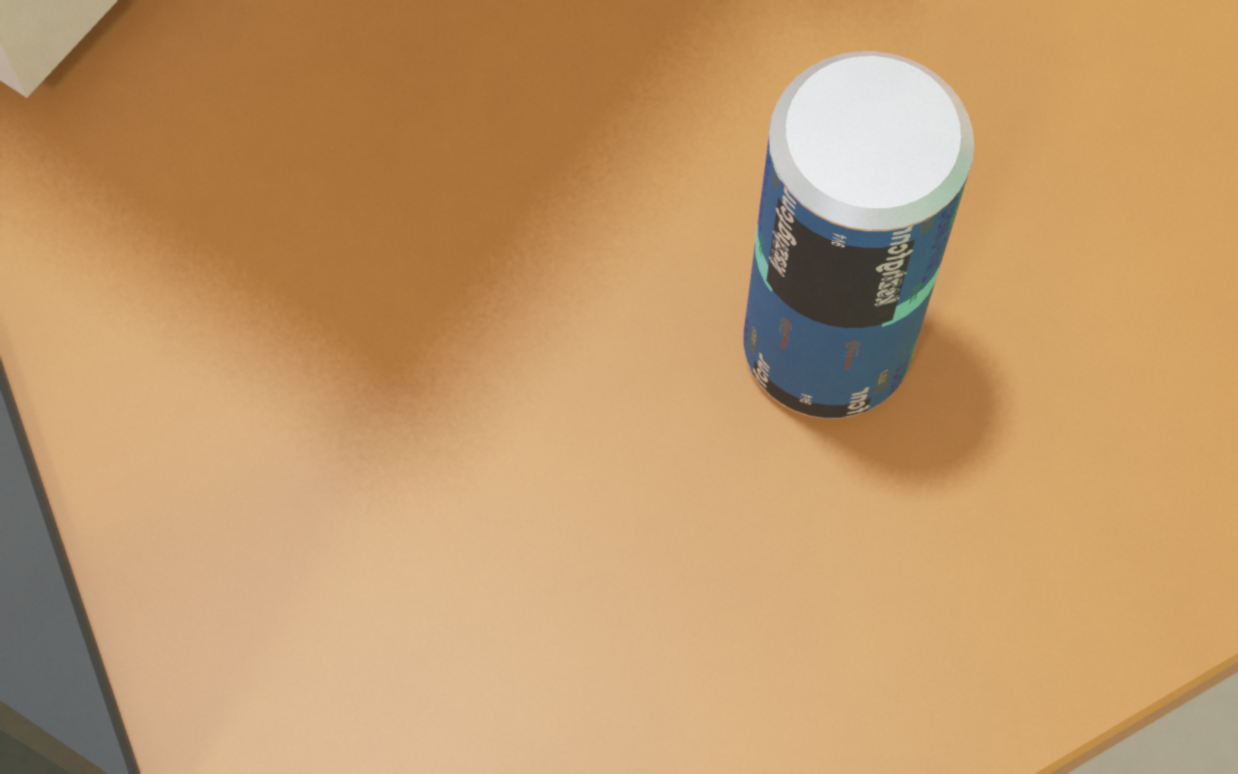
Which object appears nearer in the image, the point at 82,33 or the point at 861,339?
the point at 861,339

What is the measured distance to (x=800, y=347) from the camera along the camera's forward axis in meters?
0.625

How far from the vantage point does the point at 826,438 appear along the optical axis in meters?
0.667

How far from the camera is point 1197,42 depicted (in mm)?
724

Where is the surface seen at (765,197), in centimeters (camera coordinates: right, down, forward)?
(3.9, -5.1, 58.0)

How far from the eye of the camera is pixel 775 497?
659mm

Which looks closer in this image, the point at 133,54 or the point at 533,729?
the point at 533,729

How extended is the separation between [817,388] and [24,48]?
10.63 inches

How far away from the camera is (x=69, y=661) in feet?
2.055

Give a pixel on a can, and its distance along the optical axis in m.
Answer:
(852,229), 0.551 m

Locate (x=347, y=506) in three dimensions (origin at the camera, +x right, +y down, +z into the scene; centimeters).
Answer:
(-8.3, 3.6, 65.8)

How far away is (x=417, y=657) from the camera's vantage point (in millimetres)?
639

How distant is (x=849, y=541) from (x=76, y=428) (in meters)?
0.240

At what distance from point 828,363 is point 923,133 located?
3.69 inches

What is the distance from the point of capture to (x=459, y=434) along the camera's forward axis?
2.190 feet

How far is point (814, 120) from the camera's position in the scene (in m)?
0.558

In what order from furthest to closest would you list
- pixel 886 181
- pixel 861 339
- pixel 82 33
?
pixel 82 33
pixel 861 339
pixel 886 181

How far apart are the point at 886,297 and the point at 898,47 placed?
6.41 inches
